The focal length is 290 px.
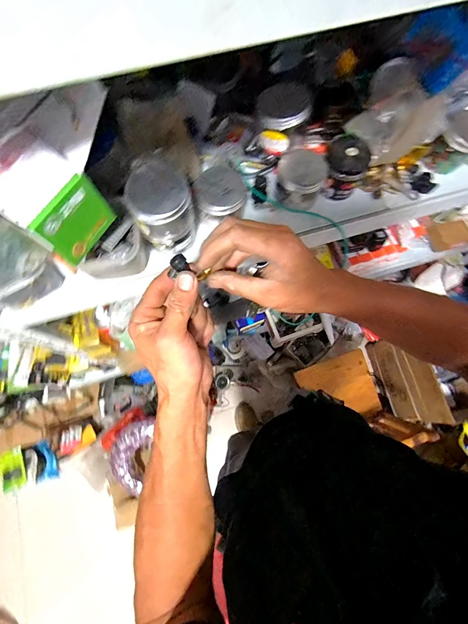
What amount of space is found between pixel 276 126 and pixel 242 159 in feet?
0.285

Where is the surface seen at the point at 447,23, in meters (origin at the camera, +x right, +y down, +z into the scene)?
(0.339, -0.457, 0.453)

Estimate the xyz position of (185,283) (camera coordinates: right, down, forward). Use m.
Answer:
(-0.046, -0.027, 0.270)

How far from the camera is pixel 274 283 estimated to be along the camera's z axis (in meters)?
0.273

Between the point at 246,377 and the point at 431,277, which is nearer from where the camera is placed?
the point at 431,277

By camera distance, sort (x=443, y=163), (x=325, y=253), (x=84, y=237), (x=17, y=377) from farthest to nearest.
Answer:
1. (x=325, y=253)
2. (x=17, y=377)
3. (x=443, y=163)
4. (x=84, y=237)

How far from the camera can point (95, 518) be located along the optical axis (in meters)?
1.732

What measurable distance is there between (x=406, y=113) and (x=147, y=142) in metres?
0.437

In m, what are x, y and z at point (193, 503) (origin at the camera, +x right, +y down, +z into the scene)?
(-0.043, 0.204, 0.304)

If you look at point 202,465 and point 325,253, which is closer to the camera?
point 202,465

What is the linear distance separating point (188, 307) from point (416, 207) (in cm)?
50.7

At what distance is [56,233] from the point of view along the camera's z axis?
0.344 metres

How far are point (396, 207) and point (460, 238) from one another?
0.495m

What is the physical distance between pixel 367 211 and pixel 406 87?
0.215 m

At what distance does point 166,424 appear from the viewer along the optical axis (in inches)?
11.09

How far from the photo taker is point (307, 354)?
141.2 centimetres

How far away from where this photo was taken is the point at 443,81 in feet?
1.672

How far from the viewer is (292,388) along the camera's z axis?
1.346 meters

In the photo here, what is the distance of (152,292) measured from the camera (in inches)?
11.38

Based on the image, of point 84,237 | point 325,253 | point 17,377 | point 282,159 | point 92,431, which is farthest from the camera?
point 92,431

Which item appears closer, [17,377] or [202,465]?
[202,465]

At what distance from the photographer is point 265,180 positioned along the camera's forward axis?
0.528 meters

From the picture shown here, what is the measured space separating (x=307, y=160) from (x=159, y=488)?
519 mm
